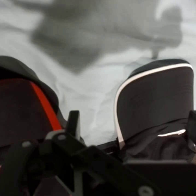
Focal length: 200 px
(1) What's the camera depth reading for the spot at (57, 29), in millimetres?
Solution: About 230 millimetres.
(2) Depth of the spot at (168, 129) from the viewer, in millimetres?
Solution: About 275 millimetres.
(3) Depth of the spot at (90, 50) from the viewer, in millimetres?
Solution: About 250 millimetres.
